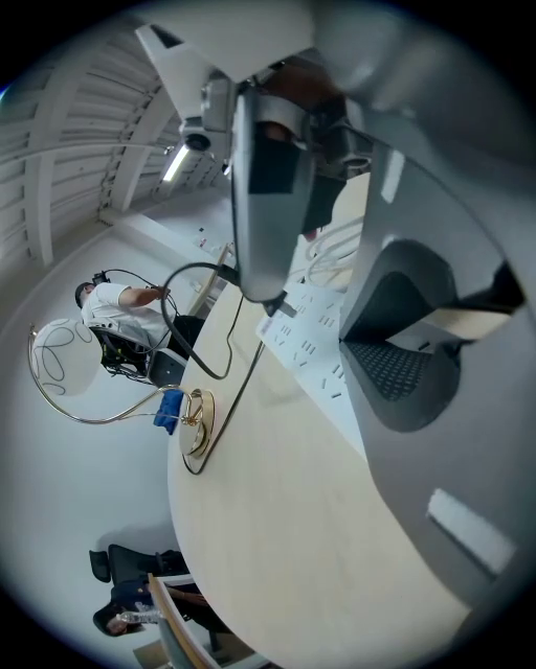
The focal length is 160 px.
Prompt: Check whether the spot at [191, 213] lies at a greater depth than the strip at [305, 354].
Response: Yep.

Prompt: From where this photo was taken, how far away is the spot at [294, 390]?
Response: 0.161 m.

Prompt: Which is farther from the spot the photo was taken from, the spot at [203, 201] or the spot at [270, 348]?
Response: The spot at [203, 201].

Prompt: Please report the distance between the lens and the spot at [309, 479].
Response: 0.104 m.

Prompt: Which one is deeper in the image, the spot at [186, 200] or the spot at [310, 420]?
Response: The spot at [186, 200].

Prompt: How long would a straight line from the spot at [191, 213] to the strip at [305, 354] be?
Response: 4.443 m.

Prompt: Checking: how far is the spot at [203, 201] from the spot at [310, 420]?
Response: 5.173 m.

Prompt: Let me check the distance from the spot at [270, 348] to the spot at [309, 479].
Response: 0.135 m.

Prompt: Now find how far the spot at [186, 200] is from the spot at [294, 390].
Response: 4.961 m.

